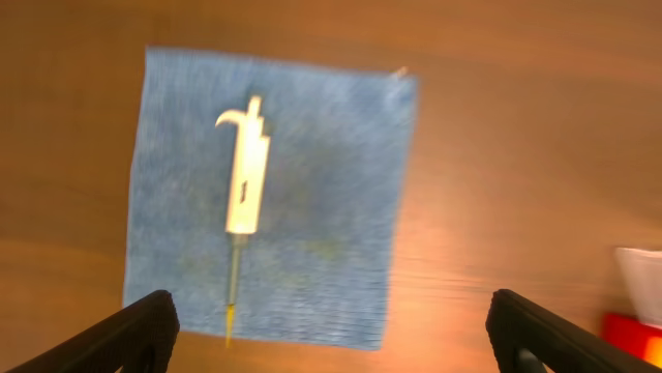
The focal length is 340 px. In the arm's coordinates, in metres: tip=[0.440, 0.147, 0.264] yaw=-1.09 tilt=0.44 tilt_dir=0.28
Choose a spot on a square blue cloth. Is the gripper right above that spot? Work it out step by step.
Square blue cloth: pixel (331, 208)
Going straight down, the gripper lands at: (316, 211)
Gap right in the picture ~ 0.016 m
Gap up in the picture ~ 0.003 m
Picture right, in the arm's axes = (cos(yaw), sin(yaw)) = (cos(-1.09), sin(-1.09)) = (0.462, -0.887)
Picture up, in the arm's axes = (-sin(yaw), cos(yaw)) = (0.887, 0.462)
Move = gap right * picture right + gap up * picture up = 0.016 * (0.462, -0.887) + 0.003 * (0.887, 0.462) = (0.010, -0.013) m
New position = tip + move = (0.440, 0.147) + (0.010, -0.013) = (0.450, 0.134) m
Distance to move = sqrt(0.010**2 + (-0.013)**2) = 0.016 m
Lined up (within 0.02 m)? 0.016 < 0.02, so yes
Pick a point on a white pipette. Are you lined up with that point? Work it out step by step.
White pipette: pixel (246, 187)
Going straight down, the gripper lands at: (316, 211)
Gap right in the picture ~ -0.072 m
Gap up in the picture ~ 0.027 m
Picture right, in the arm's axes = (cos(yaw), sin(yaw)) = (cos(-1.09), sin(-1.09)) = (0.462, -0.887)
Picture up, in the arm's axes = (-sin(yaw), cos(yaw)) = (0.887, 0.462)
Move = gap right * picture right + gap up * picture up = -0.072 * (0.462, -0.887) + 0.027 * (0.887, 0.462) = (-0.009, 0.076) m
New position = tip + move = (0.440, 0.147) + (-0.009, 0.076) = (0.431, 0.223) m
Distance to move = sqrt((-0.009)**2 + 0.076**2) = 0.077 m
Lined up (within 0.02 m)? 0.077 >= 0.02, so no
